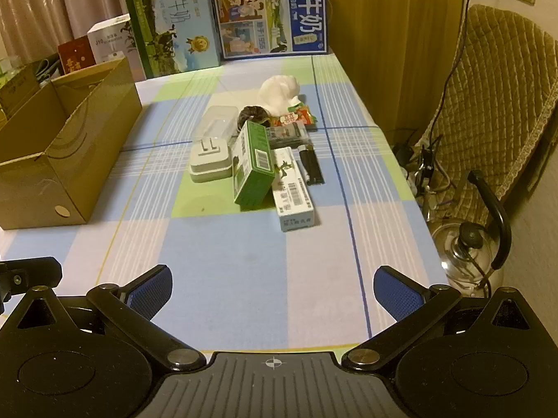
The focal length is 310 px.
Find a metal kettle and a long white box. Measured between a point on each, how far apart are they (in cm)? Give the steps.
Metal kettle: at (468, 251), depth ≈ 44.6 cm
Long white box: at (295, 198), depth ≈ 35.4 cm
Gap across the image ≈ 32.4 cm
Depth gap = 44.6 - 35.4 = 9.2 cm
Distance = √(gap across the image² + depth gap²) = √(32.4² + 9.2²) = 33.7 cm
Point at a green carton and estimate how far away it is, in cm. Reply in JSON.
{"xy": [253, 169], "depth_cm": 34.3}
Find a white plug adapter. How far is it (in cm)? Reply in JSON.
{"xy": [211, 161], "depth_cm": 42.2}
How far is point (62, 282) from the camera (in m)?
0.315
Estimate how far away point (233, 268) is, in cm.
32.3
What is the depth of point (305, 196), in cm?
35.4
